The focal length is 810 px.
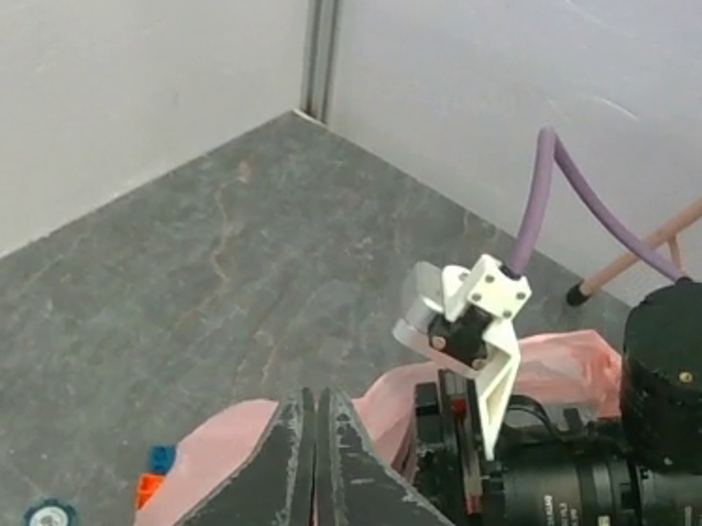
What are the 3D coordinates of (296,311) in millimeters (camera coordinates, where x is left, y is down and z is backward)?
(53, 47, -772)

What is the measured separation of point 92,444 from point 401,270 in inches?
13.82

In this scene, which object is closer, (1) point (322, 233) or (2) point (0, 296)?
(2) point (0, 296)

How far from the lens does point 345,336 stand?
0.76 metres

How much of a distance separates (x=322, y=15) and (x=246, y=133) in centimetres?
16.4

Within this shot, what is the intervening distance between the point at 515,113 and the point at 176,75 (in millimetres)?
358

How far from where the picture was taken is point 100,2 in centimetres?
73.2

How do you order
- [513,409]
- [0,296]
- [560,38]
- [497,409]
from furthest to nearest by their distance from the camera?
1. [560,38]
2. [0,296]
3. [513,409]
4. [497,409]

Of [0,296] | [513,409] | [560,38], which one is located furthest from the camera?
[560,38]

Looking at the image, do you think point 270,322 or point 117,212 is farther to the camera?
point 117,212

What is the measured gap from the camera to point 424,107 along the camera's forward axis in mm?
954

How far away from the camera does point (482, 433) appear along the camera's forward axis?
0.34 metres

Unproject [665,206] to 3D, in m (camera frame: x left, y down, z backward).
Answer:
(-0.309, -0.055, -0.812)

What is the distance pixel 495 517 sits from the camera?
33.6 centimetres

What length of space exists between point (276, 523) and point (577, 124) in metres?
0.80

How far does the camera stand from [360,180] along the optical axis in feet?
3.06

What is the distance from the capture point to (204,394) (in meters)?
0.69

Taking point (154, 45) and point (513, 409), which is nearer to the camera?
point (513, 409)

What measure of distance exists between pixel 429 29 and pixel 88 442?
1.831ft

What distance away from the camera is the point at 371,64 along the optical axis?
97.4 centimetres

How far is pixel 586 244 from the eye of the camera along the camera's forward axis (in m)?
0.88

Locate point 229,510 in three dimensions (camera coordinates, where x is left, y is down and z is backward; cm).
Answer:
(1.3, 2.7, -8.7)

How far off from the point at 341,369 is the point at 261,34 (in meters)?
0.41
